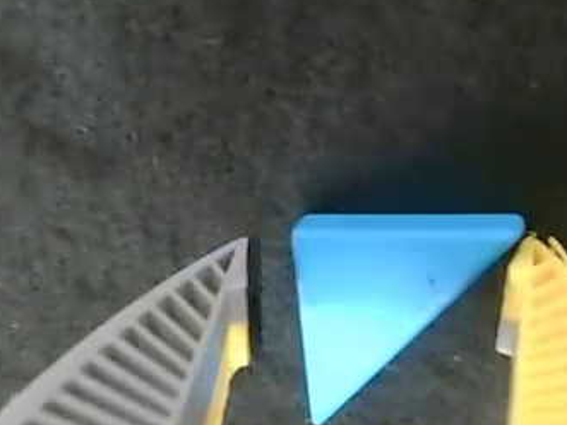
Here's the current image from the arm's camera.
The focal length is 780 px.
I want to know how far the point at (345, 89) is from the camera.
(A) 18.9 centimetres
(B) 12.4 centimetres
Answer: B
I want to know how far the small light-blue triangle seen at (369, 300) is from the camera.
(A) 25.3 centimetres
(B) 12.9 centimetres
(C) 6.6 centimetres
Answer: B
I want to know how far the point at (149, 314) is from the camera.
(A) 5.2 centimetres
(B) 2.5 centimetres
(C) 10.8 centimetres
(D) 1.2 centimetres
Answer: C
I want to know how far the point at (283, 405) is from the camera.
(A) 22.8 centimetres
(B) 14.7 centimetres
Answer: B
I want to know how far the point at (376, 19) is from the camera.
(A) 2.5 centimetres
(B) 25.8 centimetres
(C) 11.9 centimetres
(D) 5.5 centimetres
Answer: C
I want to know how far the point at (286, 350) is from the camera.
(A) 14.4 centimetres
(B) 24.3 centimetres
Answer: A
